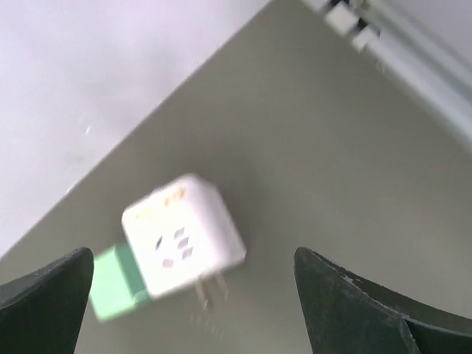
- How distant is the white cube socket from the gripper fingertips (centimeters)? Number only.
= 4.8
